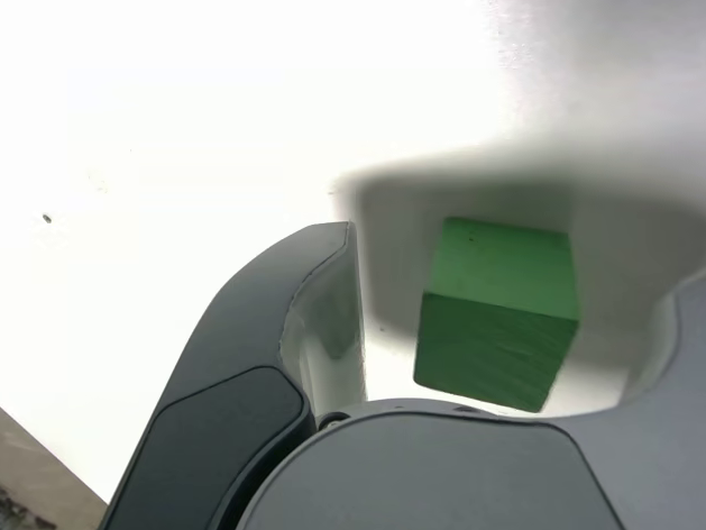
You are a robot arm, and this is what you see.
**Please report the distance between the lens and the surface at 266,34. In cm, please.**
About 12.7 cm.

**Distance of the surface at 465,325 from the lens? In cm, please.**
About 11.5 cm.

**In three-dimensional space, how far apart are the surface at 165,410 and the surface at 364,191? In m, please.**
I'd say 0.098 m.

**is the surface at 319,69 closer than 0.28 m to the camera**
yes

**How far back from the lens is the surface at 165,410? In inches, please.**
Somewhere near 2.8 in.

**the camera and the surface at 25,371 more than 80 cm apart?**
no

